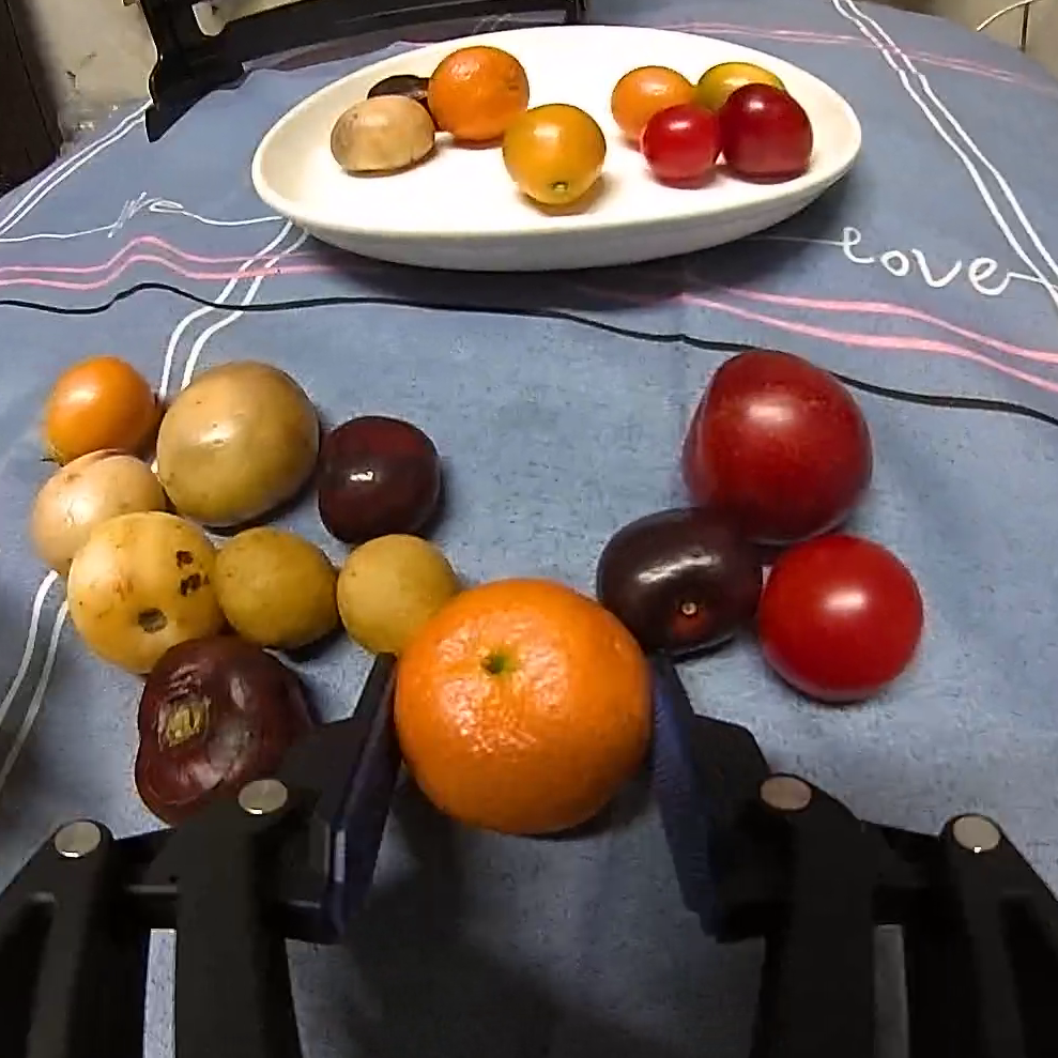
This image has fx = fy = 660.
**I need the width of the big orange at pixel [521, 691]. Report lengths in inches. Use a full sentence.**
A gripper closing on the big orange at pixel [521, 691] needs an opening of about 1.6 in.

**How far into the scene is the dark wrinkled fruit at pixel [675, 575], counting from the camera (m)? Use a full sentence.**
The camera is separated from the dark wrinkled fruit at pixel [675, 575] by 0.118 m.

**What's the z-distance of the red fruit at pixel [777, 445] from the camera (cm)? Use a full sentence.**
Looking through the camera, the red fruit at pixel [777, 445] is about 11.7 cm away.

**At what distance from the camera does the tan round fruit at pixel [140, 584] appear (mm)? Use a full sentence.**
The range from the camera to the tan round fruit at pixel [140, 584] is 121 mm.

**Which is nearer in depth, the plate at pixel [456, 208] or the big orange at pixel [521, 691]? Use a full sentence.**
Of the big orange at pixel [521, 691] and the plate at pixel [456, 208], the one nearer the lens is the big orange.

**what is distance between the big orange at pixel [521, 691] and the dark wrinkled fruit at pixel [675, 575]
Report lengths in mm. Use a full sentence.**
A straight line from the big orange at pixel [521, 691] to the dark wrinkled fruit at pixel [675, 575] would be 39 mm long.

